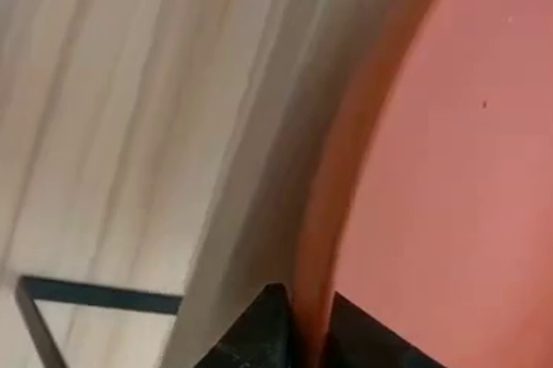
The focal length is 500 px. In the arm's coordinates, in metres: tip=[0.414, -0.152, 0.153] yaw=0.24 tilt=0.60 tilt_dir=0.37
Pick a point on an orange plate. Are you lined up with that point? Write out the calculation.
Orange plate: pixel (512, 230)
Spot straight below the gripper: (91, 176)
Gap right in the image: about 0.087 m
Gap up in the image: about 0.000 m
Image right, in the arm's axes = (cos(yaw), sin(yaw)) = (cos(0.24), sin(0.24)) = (0.971, 0.238)
Image up, in the arm's axes = (-sin(yaw), cos(yaw)) = (-0.238, 0.971)
Move = gap right * image right + gap up * image up = 0.087 * (0.971, 0.238) + 0.000 * (-0.238, 0.971) = (0.084, 0.021) m
Target = tip + move = (0.414, -0.152) + (0.084, 0.021) = (0.498, -0.131) m
Distance to move = sqrt(0.084^2 + 0.021^2) = 0.087 m
Lined up (within 0.02 m)? 0.087 >= 0.02, so no
